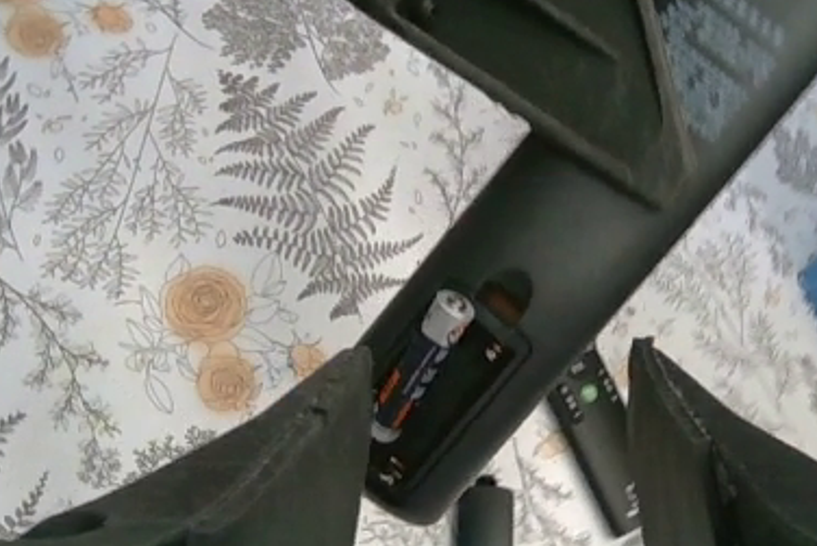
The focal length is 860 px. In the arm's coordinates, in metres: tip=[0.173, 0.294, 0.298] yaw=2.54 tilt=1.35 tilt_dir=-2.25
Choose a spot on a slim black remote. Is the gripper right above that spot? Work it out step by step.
Slim black remote: at (585, 403)
Where the gripper would land: (409, 456)
Offset right in the image ≈ 0.132 m
Offset up in the image ≈ 0.081 m
Image right, in the arm's axes = (cos(yaw), sin(yaw)) = (cos(2.54), sin(2.54)) = (-0.824, 0.566)
Image up, in the arm's axes = (-sin(yaw), cos(yaw)) = (-0.566, -0.824)
Move = offset right × image right + offset up × image up = 0.132 × (-0.824, 0.566) + 0.081 × (-0.566, -0.824) = (-0.155, 0.008) m
Target = tip + move = (0.173, 0.294) + (-0.155, 0.008) = (0.018, 0.302) m
Length of the move = √((-0.155)² + 0.008²) = 0.155 m
Lined up (within 0.02 m)? 0.155 ≥ 0.02, so no
